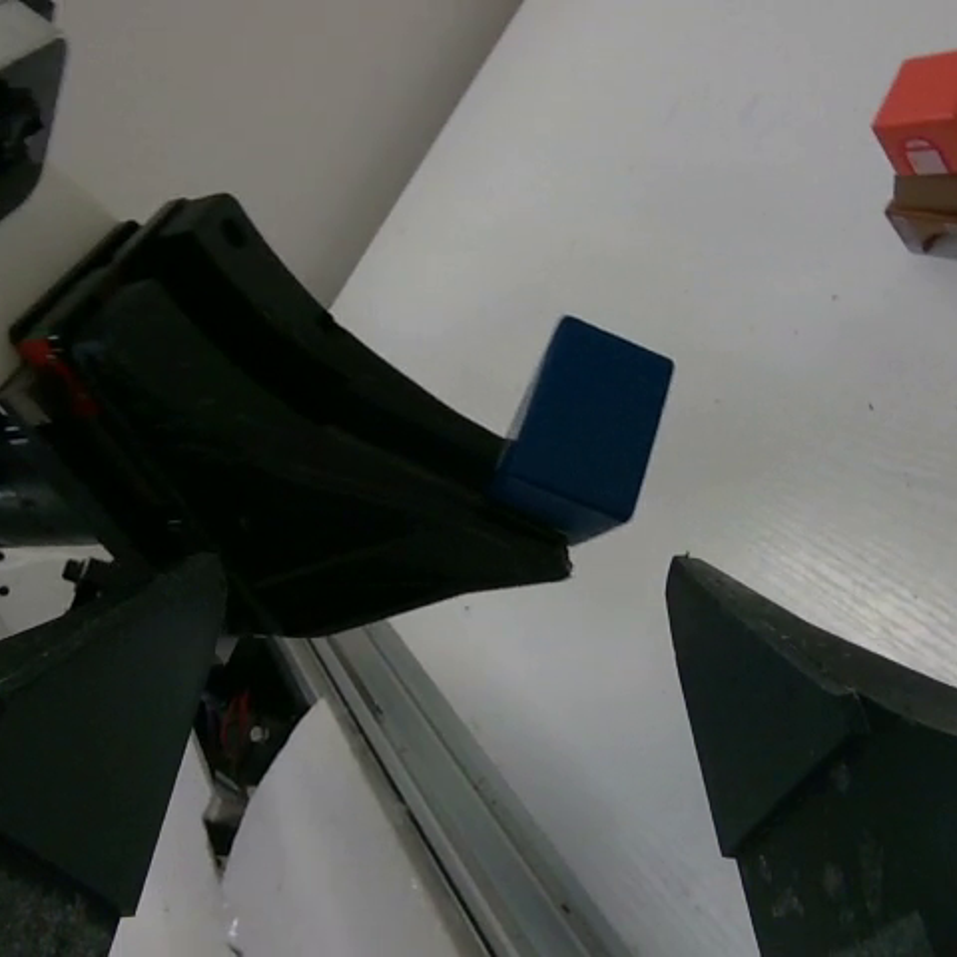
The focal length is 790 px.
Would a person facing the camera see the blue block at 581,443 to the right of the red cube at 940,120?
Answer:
Yes
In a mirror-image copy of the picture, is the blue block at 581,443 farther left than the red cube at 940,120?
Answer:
No
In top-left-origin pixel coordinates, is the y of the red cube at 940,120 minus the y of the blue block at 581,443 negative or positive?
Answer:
Negative
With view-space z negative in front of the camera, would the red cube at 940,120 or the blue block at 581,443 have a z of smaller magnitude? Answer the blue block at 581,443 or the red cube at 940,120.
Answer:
The blue block
